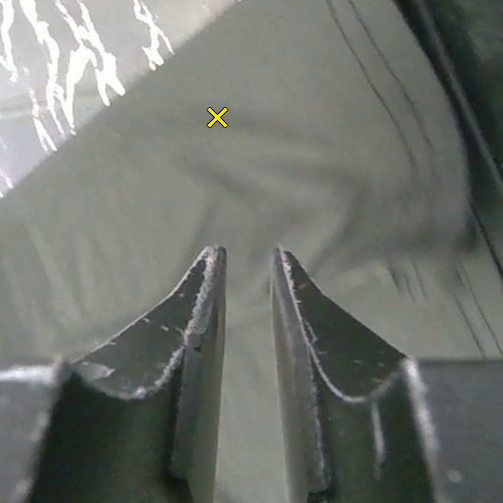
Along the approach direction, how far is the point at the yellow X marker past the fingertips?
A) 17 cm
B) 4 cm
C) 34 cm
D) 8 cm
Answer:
D
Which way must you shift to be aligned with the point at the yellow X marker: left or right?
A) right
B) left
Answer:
B
